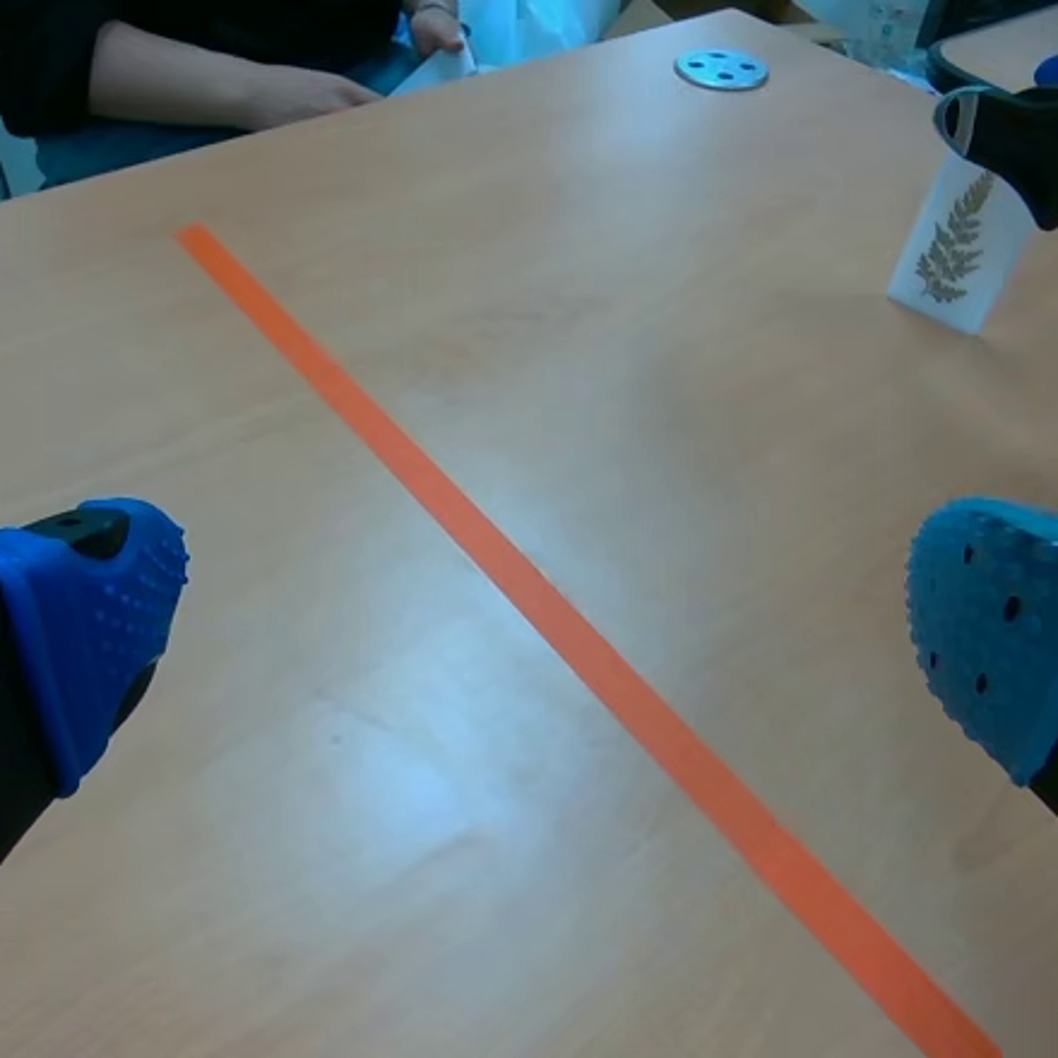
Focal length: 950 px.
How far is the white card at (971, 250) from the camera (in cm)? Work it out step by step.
True size ≈ 5.9 cm
Edges: (914, 222), (1013, 271)
Size in pixels = √((1013 − 914)² + (271 − 222)²) = 110 px
Depth = focal length × true size ÷ size in pixels = 950 × 5.9 ÷ 110 = 51.0 cm
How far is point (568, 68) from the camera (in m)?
0.766
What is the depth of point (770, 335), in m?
0.530
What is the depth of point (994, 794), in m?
0.340
